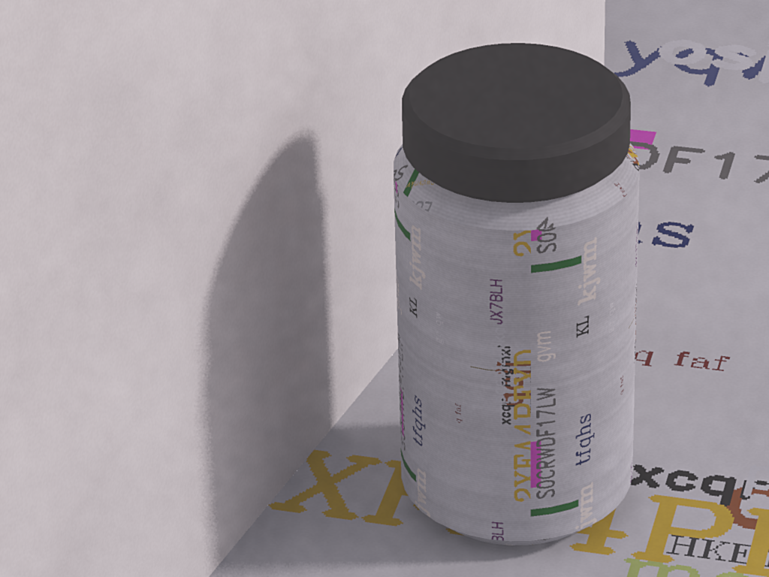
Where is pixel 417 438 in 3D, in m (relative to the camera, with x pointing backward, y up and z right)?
(-0.799, -0.038, 0.008)

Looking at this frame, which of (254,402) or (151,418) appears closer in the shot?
(151,418)

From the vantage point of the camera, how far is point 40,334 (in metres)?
0.689

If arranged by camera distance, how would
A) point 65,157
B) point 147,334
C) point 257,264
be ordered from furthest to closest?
point 257,264 > point 147,334 > point 65,157

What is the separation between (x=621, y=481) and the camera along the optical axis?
0.808 metres

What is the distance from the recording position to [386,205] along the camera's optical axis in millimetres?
853

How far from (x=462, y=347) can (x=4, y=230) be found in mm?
148

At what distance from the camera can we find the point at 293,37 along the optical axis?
77.5cm

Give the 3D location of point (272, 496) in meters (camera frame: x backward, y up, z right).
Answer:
(-0.826, -0.055, -0.029)

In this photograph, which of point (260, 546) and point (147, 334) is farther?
point (260, 546)

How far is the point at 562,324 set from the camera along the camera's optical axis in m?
0.765

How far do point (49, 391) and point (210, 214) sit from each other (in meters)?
0.076

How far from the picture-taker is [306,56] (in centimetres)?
78.4

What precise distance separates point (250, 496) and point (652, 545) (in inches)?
4.09

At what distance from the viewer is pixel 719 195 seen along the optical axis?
94.7 cm

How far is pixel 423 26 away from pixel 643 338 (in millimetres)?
111

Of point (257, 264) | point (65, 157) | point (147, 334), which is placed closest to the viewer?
point (65, 157)

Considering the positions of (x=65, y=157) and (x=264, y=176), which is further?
(x=264, y=176)

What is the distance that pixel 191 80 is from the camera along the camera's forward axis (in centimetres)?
72.8

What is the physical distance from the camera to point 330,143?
31.85 inches

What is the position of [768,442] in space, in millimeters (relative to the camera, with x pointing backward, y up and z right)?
(-842, -41, 103)

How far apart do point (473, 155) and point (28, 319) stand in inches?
4.76

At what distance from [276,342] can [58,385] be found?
11.4 centimetres
